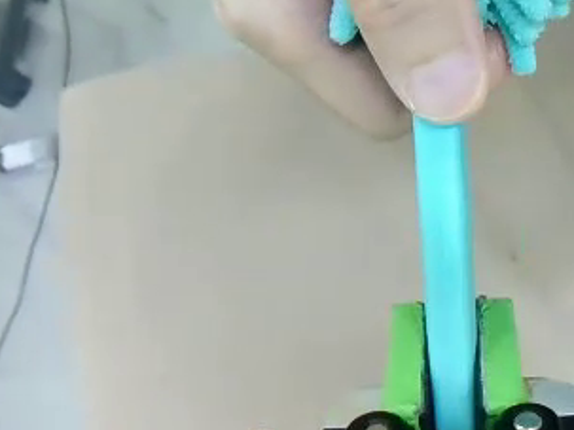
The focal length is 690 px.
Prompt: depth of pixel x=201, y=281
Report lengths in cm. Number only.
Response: 46.6

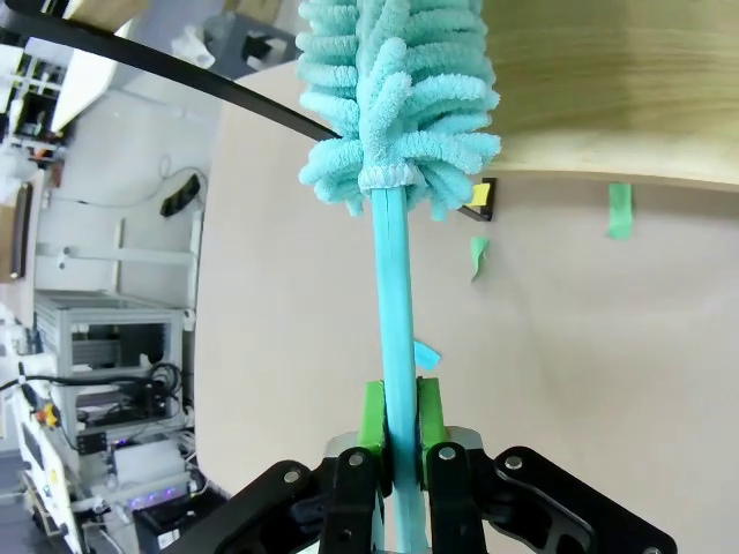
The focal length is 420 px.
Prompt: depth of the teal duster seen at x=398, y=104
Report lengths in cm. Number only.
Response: 10.4

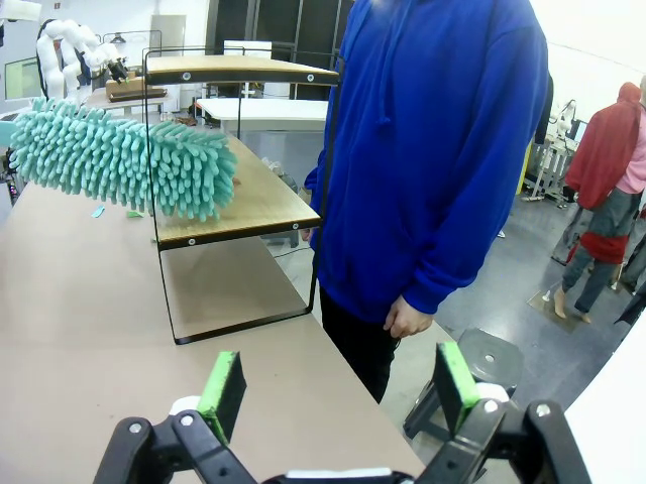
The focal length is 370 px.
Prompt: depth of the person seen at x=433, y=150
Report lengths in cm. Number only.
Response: 45.9

